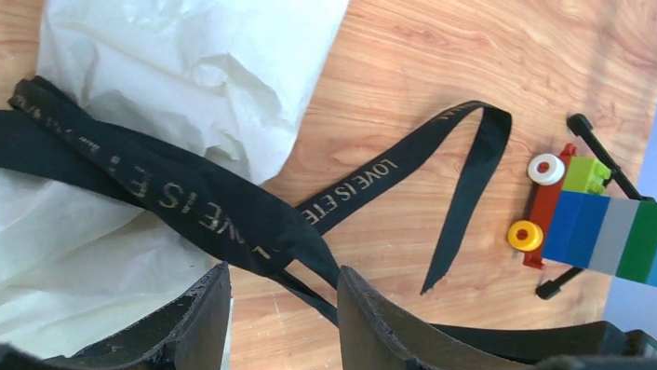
Q: With col = int(2 * x / width), which index would the paper at x=34, y=265 get, column 0 or column 1?
A: Column 0
Q: If the gripper pulled the black ribbon at x=43, y=140 sideways toward itself, which way would the black ribbon at x=43, y=140 slide, right or left, from the camera's view?
A: Right
Q: If the camera pans right, will the paper at x=34, y=265 drift toward the middle of the frame?
A: No
